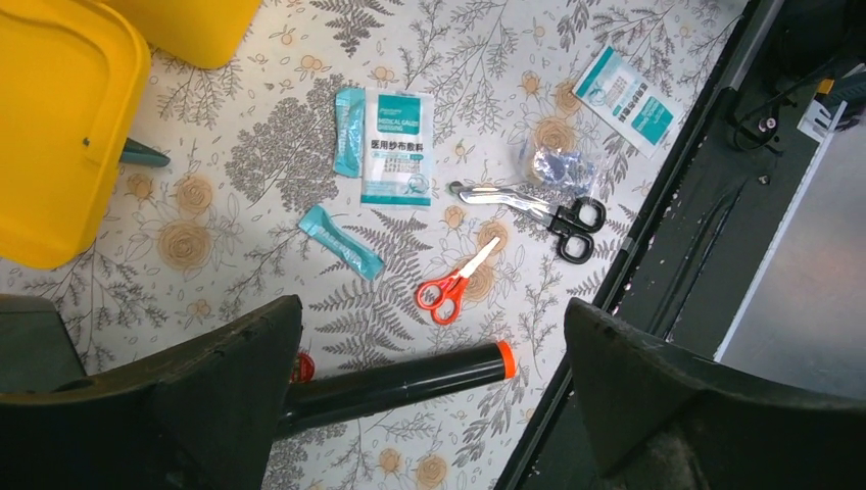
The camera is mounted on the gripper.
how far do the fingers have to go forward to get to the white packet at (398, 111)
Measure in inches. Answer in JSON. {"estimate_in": 9.7}
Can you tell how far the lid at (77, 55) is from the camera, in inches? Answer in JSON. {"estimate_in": 9.7}
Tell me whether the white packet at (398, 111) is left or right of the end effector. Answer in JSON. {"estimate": "left"}
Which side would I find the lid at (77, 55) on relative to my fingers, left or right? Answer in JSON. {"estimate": "left"}
